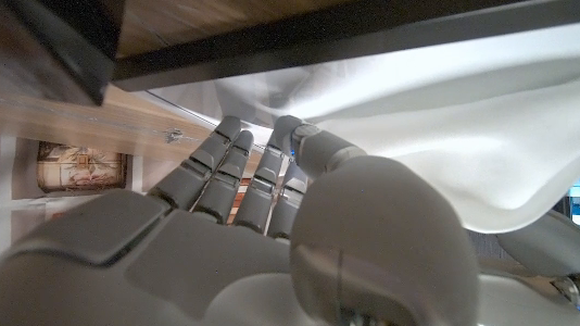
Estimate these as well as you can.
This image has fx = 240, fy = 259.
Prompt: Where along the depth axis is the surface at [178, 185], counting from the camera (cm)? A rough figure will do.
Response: 10

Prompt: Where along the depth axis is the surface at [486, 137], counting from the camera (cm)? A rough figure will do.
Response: 12

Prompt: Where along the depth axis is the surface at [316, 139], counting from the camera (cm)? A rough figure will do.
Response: 10

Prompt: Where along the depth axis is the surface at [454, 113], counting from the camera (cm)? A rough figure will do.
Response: 11

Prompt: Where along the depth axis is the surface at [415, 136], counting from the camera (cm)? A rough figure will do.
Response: 12

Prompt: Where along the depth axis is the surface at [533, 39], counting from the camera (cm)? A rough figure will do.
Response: 8

